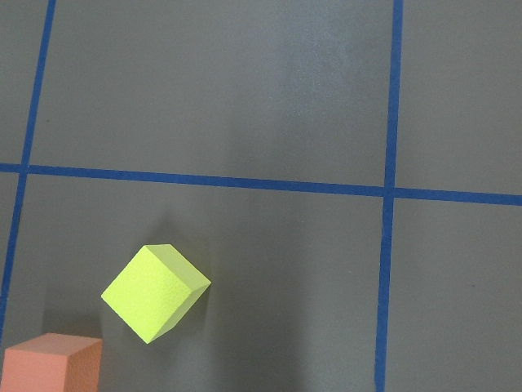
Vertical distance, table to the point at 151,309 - 62 millimeters
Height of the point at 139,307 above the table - 62 millimeters
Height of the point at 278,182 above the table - 0 millimeters
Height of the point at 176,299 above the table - 62 millimeters
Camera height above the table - 384 millimeters
